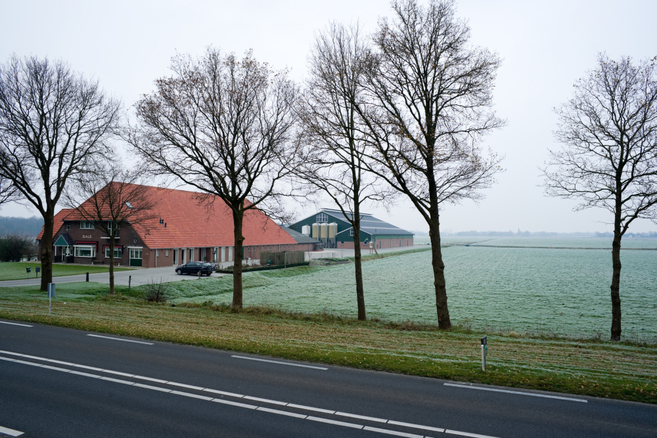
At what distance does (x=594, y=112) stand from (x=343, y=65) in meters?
10.2

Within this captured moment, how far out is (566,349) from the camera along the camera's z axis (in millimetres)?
13289

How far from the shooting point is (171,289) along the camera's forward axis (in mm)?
29219

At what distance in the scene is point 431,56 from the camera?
1585cm

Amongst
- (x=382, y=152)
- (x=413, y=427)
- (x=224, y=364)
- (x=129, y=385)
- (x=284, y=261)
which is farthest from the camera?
(x=284, y=261)

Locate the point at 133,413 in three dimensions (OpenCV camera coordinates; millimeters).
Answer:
(-3500, 3494, 7238)

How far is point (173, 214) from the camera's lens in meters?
51.1

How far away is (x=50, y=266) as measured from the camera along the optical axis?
83.4ft

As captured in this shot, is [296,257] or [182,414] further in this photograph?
[296,257]

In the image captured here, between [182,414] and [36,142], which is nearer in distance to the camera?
[182,414]

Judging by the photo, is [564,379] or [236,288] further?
[236,288]

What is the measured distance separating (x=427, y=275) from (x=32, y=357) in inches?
1666

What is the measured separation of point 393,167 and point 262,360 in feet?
29.7

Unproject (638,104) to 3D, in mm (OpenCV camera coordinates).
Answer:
(11391, -4228, 14812)

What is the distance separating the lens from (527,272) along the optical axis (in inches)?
2076

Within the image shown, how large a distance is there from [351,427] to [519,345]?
9.34 meters

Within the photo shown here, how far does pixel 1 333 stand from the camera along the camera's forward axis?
12883 millimetres

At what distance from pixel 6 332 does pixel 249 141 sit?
39.6 feet

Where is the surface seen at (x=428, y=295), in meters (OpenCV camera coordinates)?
(7.71, 5.92, 31.02)

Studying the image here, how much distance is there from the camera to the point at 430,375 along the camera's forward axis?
31.6 feet

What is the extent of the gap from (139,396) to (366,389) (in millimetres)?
4648

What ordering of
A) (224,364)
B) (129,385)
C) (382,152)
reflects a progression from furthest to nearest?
(382,152) → (224,364) → (129,385)

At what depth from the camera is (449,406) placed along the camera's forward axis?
25.6ft
